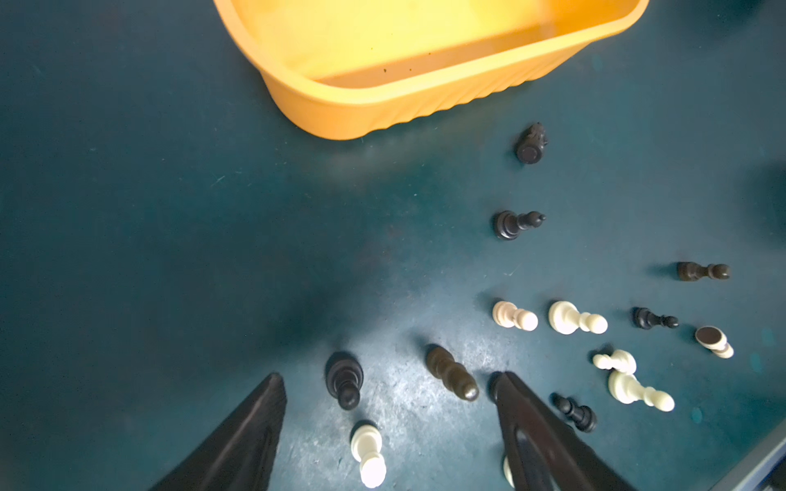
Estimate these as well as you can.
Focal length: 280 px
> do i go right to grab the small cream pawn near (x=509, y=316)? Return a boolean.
True
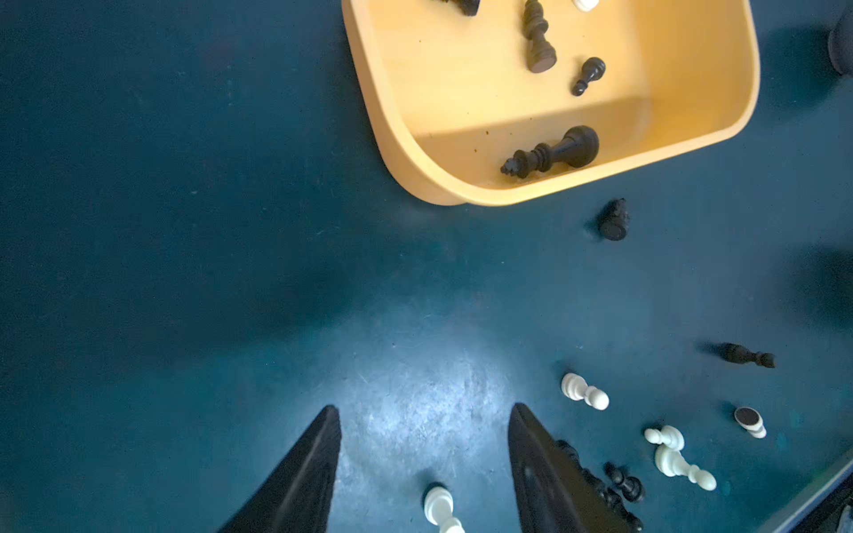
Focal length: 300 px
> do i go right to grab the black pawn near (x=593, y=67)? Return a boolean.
True
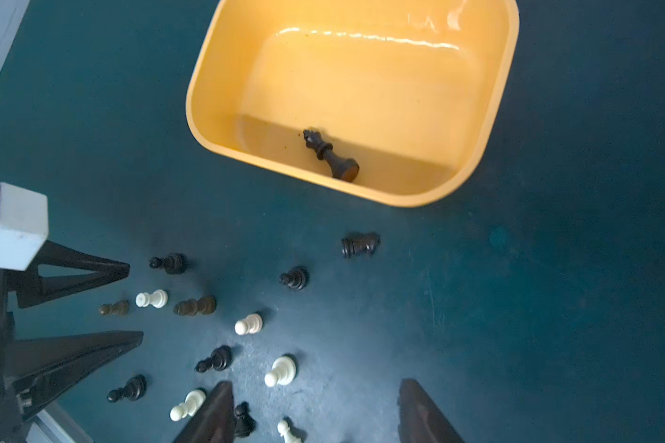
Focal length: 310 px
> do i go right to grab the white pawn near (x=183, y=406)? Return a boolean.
False
